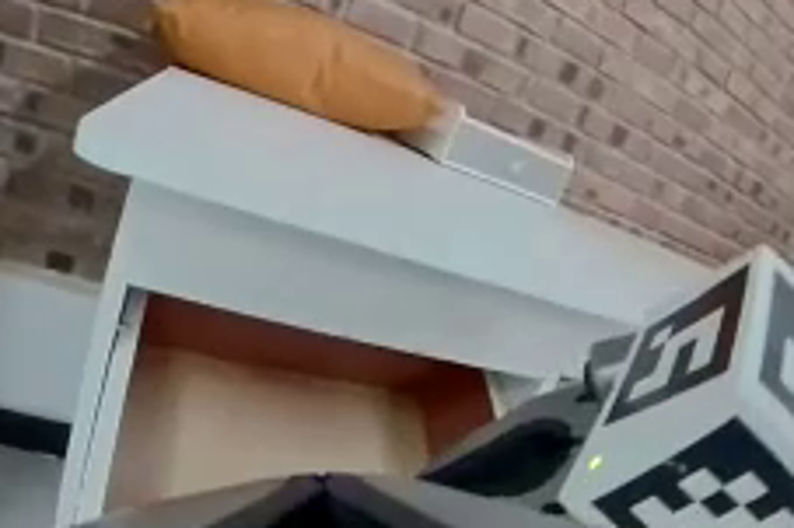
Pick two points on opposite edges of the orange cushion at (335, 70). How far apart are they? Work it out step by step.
True span ~ 36.8 cm
Edge pixels: (158, 6), (438, 107)
Span in the image = sqrt((438 - 158)**2 + (107 - 6)**2) = 298 px
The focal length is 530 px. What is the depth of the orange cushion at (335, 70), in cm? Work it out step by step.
Distance = focal length * true span / span in the image = 530 * 36.8 / 298 = 65.4 cm
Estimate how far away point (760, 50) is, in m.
1.02
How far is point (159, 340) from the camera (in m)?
0.41
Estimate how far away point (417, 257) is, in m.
0.25
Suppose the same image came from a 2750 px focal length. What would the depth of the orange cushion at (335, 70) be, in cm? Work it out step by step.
Distance = focal length * true span / span in the image = 2750 * 36.8 / 298 = 339.6 cm
